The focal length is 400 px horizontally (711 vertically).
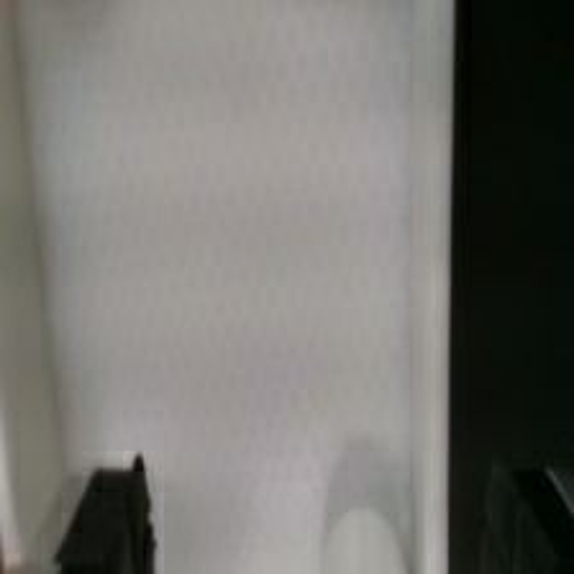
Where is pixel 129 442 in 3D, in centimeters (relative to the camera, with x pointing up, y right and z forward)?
(-3.8, -6.8, 17.0)

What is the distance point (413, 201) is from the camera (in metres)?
0.145

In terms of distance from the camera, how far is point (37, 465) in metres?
0.166

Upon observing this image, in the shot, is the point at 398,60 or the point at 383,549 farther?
the point at 383,549

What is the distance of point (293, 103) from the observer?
14.5 cm

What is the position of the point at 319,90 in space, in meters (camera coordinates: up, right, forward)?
(0.038, 0.010, 0.144)

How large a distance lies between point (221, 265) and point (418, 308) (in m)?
0.075

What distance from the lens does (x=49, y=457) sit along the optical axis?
0.559 feet

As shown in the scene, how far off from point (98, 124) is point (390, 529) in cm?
14.5

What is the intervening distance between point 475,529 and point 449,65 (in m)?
0.101

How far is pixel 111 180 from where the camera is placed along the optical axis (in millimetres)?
157

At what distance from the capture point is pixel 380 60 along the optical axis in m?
0.140

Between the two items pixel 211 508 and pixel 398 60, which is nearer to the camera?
pixel 398 60

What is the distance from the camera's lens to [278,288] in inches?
6.10

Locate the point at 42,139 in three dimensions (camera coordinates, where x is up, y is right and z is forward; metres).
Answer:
(0.031, -0.097, 0.158)

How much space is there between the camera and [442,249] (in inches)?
5.74

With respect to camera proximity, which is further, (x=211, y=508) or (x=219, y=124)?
(x=211, y=508)

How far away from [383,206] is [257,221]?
46 millimetres

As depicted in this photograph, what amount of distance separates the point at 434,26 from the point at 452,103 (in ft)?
0.052

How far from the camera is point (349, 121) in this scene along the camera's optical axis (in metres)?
0.144

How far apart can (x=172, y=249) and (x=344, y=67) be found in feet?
0.247
